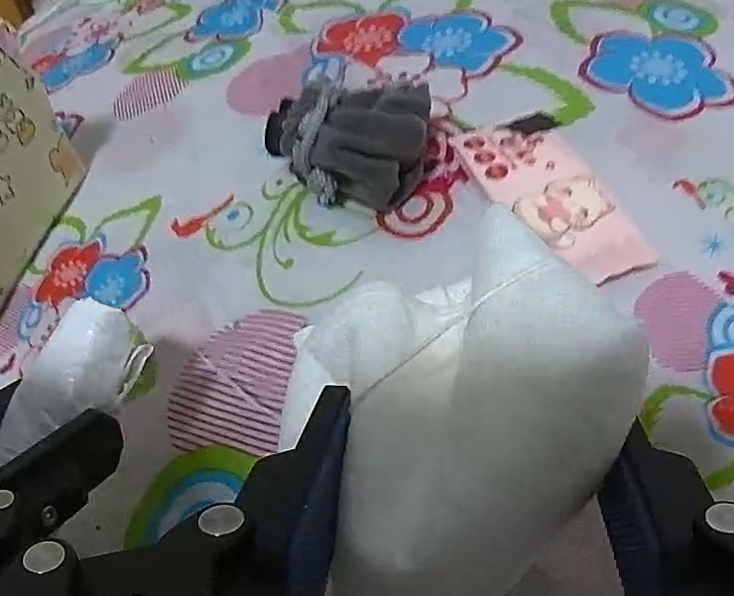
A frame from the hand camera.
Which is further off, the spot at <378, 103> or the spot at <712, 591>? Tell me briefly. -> The spot at <378, 103>, I'd say.
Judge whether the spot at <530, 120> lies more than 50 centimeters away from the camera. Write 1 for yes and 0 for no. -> 0
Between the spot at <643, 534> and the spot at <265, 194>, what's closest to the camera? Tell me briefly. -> The spot at <643, 534>, I think.
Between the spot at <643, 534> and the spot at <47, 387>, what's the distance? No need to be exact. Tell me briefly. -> About 15 centimeters, straight-line.
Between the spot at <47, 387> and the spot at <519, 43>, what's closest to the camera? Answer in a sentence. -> Pretty sure it's the spot at <47, 387>.
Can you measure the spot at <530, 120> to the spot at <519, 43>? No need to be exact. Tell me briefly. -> Around 9 centimeters.
